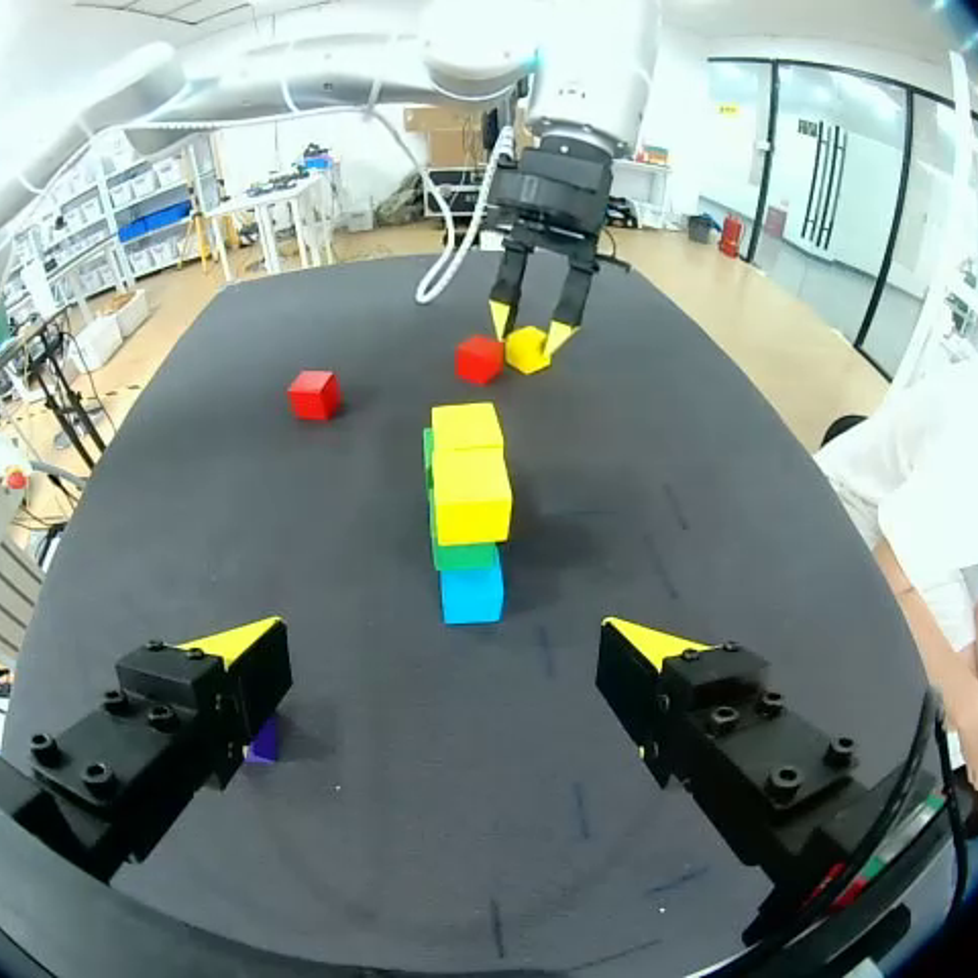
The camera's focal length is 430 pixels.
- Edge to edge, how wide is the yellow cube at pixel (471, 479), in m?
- around 0.030 m
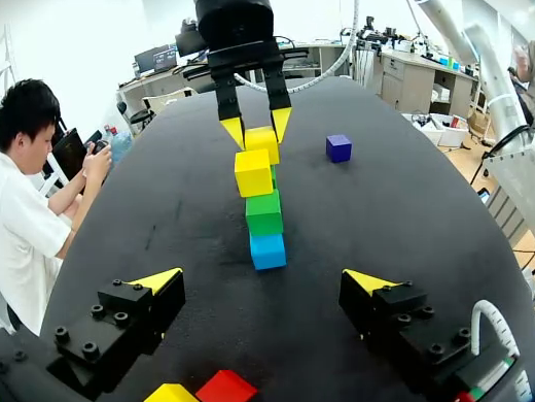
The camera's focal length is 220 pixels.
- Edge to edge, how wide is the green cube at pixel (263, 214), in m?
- around 0.030 m
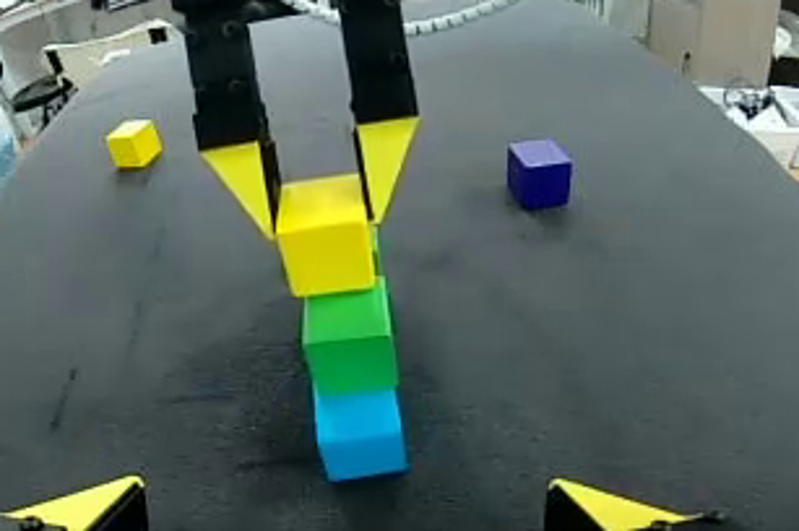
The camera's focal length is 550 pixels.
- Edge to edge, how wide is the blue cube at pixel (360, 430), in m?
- around 0.030 m
